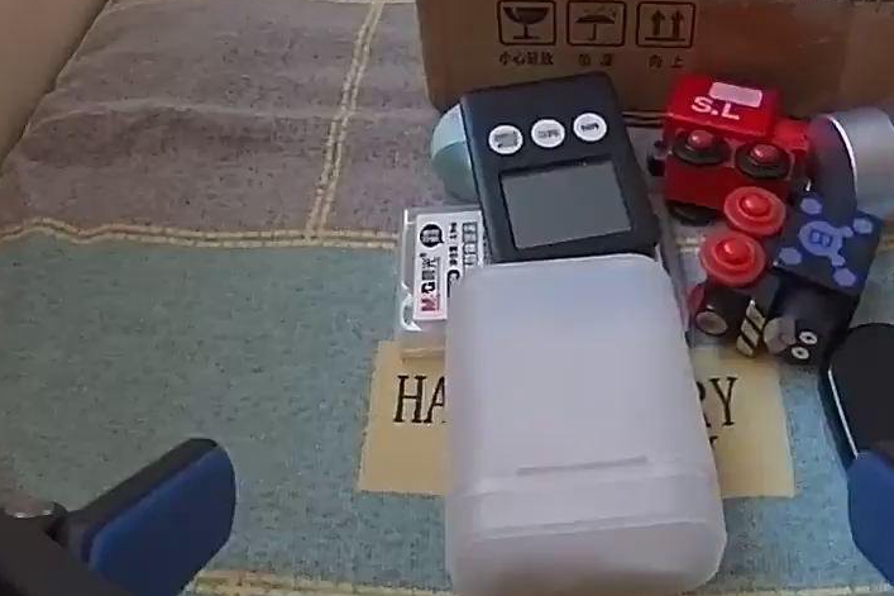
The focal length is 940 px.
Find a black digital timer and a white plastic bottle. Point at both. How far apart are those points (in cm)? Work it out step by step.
Black digital timer: pixel (557, 172), depth ≈ 29.7 cm
White plastic bottle: pixel (586, 492), depth ≈ 20.3 cm
Difference in the image plane ≈ 7.6 cm
Depth difference = 29.7 - 20.3 = 9.4 cm
Straight-line distance = √(difference in the image plane² + depth difference²) = √(7.6² + 9.4²) = 12.1 cm
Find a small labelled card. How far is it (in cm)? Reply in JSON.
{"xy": [402, 458], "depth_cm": 25.6}
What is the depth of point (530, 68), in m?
0.34
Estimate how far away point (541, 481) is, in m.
0.20
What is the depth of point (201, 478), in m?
0.12
